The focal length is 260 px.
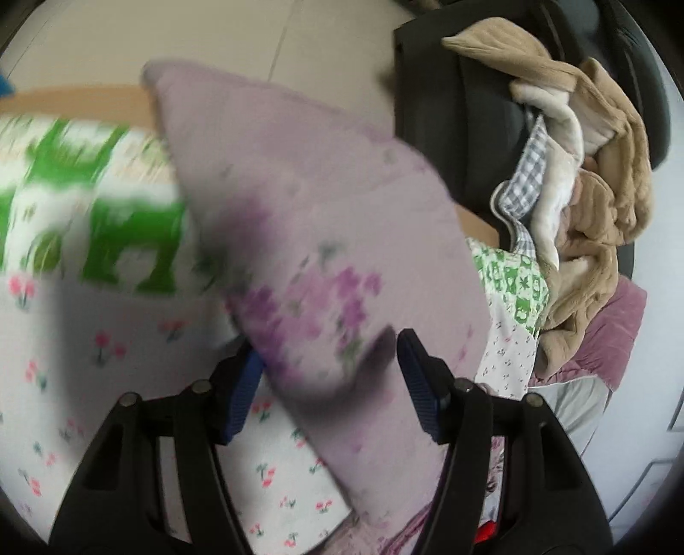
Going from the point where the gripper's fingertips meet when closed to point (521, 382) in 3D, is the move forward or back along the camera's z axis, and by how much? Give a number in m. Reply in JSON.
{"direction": "forward", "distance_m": 0.223}

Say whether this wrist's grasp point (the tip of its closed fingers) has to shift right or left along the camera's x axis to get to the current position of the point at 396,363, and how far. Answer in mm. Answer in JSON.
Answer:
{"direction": "right", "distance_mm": 31}

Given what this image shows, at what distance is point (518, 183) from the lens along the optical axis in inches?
13.97

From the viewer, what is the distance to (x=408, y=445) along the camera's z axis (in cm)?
12.5

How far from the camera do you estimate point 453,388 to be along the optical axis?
0.072 meters

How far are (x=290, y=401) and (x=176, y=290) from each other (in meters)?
0.062

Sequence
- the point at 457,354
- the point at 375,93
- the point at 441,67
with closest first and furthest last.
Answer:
1. the point at 457,354
2. the point at 441,67
3. the point at 375,93

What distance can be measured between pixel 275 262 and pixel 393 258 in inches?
2.42

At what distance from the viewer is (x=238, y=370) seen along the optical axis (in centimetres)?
7.9

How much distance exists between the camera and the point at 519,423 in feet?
0.176

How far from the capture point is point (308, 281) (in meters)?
0.094

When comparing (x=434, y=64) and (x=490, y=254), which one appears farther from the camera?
(x=434, y=64)

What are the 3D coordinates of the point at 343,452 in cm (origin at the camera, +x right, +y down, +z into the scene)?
(0.6, 8.8, 10.5)

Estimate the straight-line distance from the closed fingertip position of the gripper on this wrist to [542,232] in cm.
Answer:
49.0

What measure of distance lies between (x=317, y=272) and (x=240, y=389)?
49 mm

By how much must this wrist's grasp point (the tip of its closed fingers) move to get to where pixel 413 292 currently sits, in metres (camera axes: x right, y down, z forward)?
(0.043, -0.024, 0.002)

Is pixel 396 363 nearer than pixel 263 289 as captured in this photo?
No

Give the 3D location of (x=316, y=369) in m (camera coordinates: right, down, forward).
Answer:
(-0.006, 0.038, 0.096)

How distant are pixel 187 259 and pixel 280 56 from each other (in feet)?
1.851

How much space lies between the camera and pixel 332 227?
104mm

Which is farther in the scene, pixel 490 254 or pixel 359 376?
pixel 490 254

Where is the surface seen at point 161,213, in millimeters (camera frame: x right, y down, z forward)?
(-60, -21, 78)

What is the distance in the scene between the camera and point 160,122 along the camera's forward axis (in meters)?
0.075

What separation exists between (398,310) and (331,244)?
1.91 inches

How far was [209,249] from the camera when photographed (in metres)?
0.086

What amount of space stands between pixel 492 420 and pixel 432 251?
4.35 inches

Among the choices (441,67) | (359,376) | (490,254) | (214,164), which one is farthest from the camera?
(441,67)
